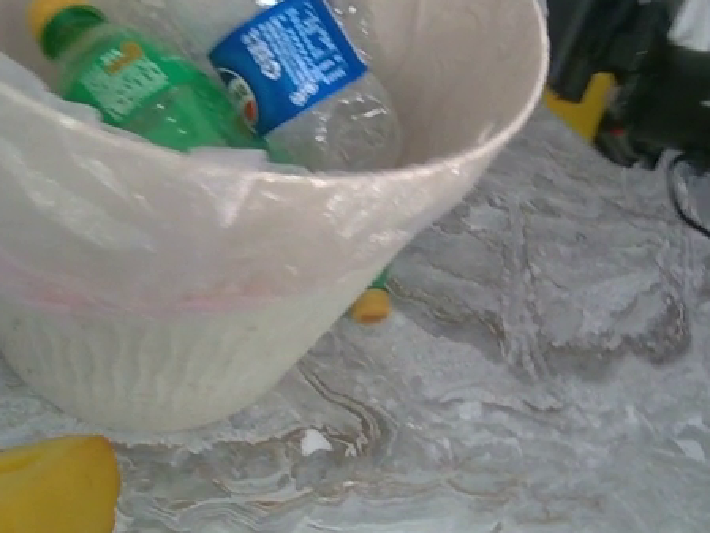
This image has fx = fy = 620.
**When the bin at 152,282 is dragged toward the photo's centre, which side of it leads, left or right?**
right

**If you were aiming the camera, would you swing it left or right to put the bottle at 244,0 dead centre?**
left

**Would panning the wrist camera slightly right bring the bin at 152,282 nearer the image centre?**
no

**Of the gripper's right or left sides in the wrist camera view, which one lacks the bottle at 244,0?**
right

